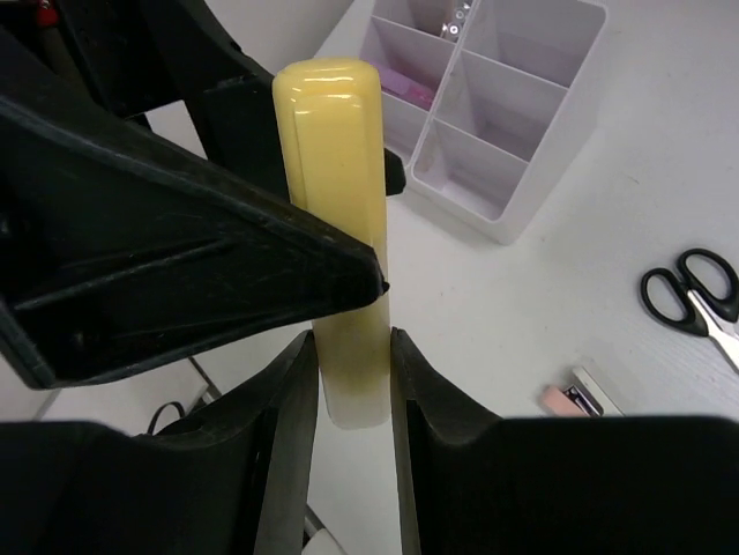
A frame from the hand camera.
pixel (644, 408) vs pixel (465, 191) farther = pixel (465, 191)
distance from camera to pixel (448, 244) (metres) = 0.44
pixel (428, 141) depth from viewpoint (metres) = 0.39
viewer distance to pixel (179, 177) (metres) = 0.09
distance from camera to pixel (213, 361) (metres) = 0.53
